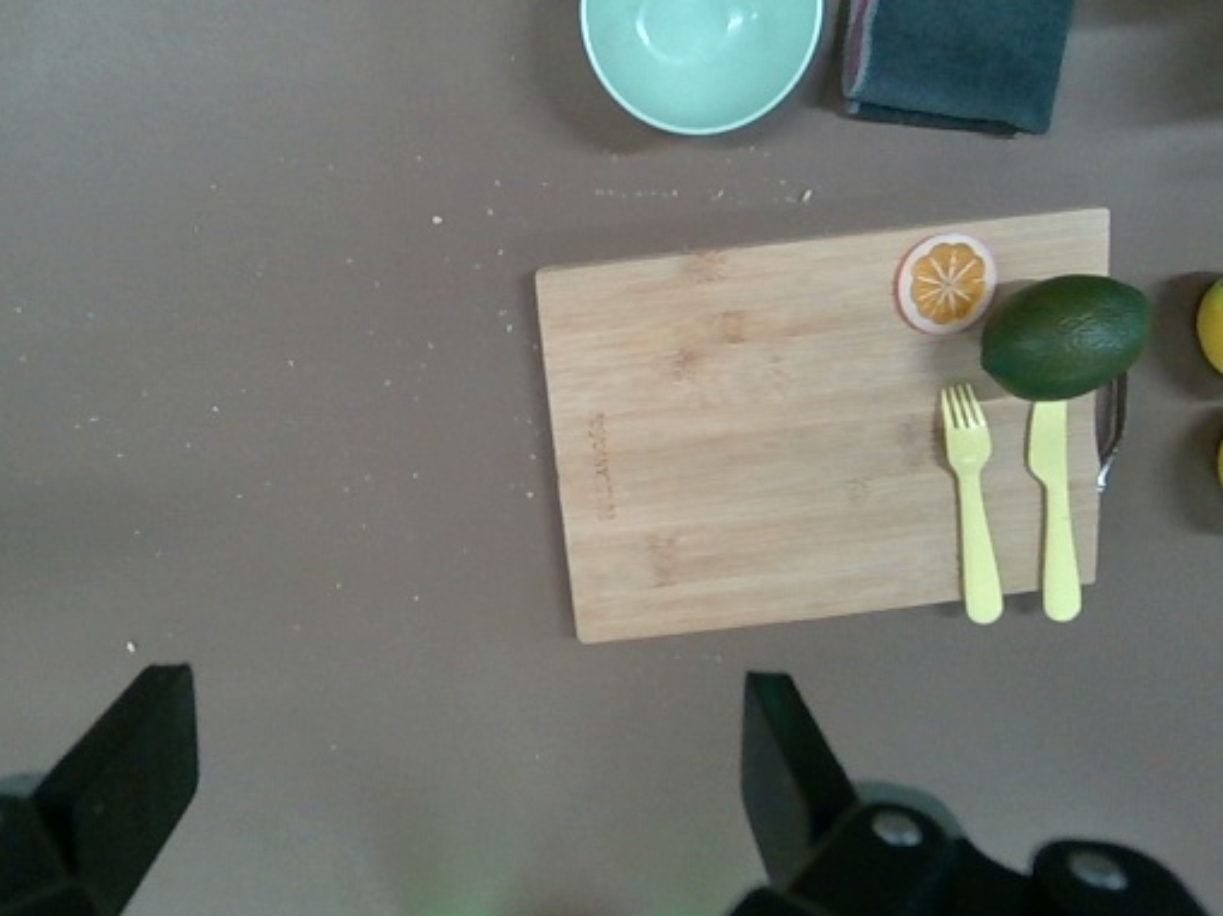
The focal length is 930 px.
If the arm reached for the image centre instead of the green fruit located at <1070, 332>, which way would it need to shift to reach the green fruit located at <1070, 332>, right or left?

right

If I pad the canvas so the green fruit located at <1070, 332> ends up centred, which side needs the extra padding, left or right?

right

